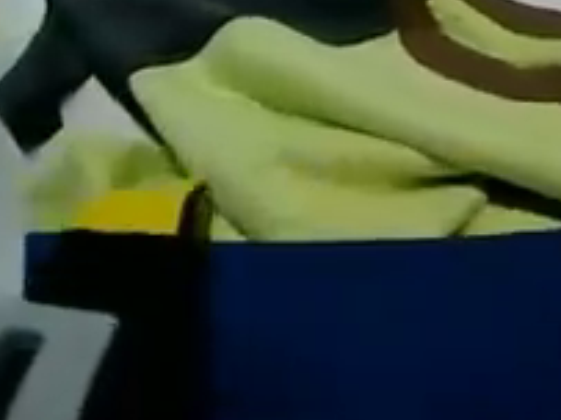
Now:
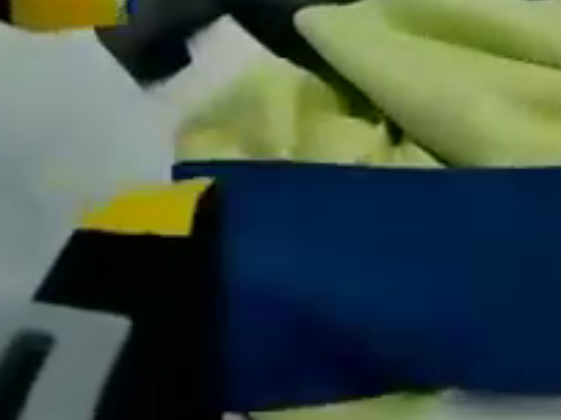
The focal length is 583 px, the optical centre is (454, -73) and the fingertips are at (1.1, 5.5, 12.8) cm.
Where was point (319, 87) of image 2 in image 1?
[152, 152]
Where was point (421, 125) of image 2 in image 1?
[223, 195]
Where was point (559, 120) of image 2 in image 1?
[351, 185]
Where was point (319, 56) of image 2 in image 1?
[150, 121]
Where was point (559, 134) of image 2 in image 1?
[345, 199]
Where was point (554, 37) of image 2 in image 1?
[349, 90]
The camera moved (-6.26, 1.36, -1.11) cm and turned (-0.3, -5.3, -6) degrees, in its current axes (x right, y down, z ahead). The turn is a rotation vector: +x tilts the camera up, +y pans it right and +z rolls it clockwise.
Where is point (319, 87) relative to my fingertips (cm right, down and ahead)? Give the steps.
Same point in image 1: (152, 152)
Lens distortion: too large to triangulate
Estimated depth ≈ 23.5 cm
Right of the camera ≈ -5.7 cm
Down from the camera ≈ 6.7 cm
From the fingertips = (right, down, depth) − fingertips = (-5.7, 6.7, 23.5) − (1.1, 5.5, 12.8) = (-6.8, 1.2, 10.7) cm
If I closed now, would that point be between the fingertips? no
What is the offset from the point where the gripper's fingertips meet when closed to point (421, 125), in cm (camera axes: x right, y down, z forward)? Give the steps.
Same point in image 1: (223, 195)
Lens distortion: too large to triangulate
Estimated depth ≈ 19.8 cm
Right of the camera ≈ -1.2 cm
Down from the camera ≈ 7.0 cm
From the fingertips = (right, down, depth) − fingertips = (-1.2, 7.0, 19.8) − (1.1, 5.5, 12.8) = (-2.3, 1.5, 7.0) cm
If I closed now, would that point be between the fingertips? no
